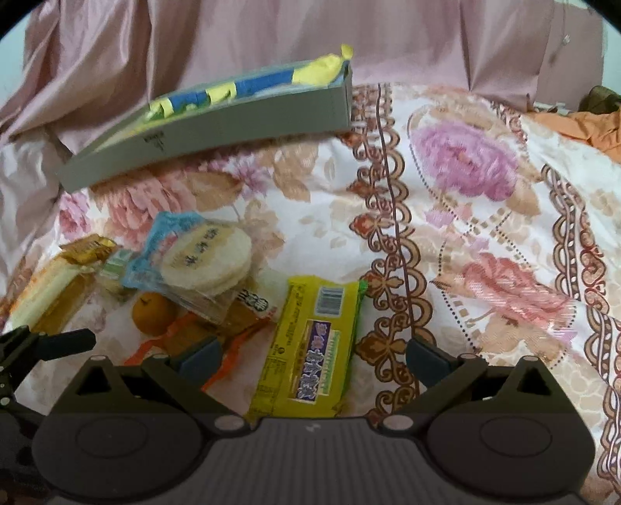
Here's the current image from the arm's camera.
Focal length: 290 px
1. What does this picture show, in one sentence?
A black gripper is in front of a floral-patterned cloth holding several packaged food items, a small round orange-brown item and an open grey box with yellow and blue packets in it.
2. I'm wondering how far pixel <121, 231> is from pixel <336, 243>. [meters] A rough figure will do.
0.26 meters
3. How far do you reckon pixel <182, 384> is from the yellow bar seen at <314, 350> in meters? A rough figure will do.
0.10 meters
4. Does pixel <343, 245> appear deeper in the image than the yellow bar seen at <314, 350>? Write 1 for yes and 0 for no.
1
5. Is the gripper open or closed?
It is open.
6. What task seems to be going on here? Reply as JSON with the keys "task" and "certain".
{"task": "picking up packaged snacks, possibly to put them in the box", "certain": false}
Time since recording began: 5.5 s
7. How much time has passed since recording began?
5.5 seconds
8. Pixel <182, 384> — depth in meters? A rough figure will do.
0.07 meters
